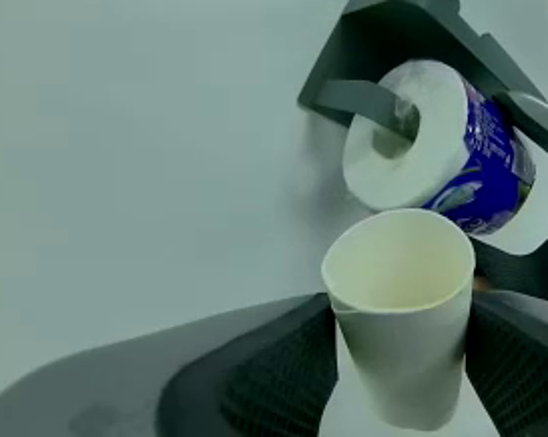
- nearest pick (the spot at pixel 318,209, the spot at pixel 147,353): the spot at pixel 147,353
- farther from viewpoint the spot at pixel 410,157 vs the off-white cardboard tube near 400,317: the spot at pixel 410,157
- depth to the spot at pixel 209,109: 8.4in
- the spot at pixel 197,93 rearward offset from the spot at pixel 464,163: 3.1in
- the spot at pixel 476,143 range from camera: 4.9in
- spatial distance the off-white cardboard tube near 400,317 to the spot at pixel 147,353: 2.2in
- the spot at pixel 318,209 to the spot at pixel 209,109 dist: 4.7in
